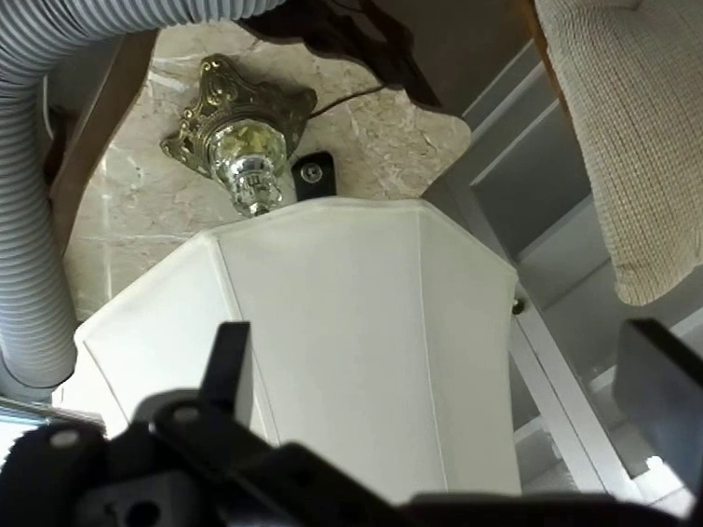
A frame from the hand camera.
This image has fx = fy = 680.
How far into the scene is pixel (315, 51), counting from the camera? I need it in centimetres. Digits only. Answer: 96.4
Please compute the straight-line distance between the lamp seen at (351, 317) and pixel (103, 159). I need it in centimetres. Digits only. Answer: 56.3
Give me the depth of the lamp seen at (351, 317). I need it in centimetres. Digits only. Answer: 61.0
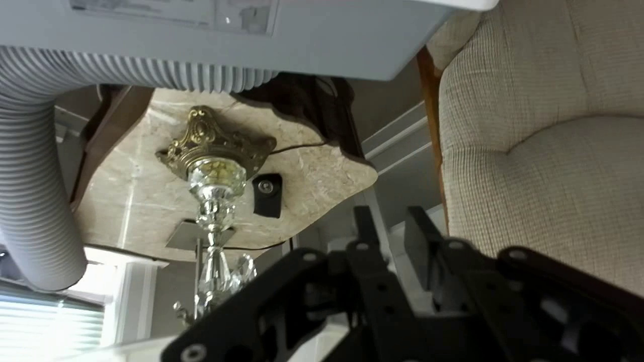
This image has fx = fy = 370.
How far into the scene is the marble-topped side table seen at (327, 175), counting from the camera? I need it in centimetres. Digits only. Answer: 88.8
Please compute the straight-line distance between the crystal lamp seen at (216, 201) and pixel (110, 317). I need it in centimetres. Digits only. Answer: 73.2
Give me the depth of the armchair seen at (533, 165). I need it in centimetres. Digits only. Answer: 57.5
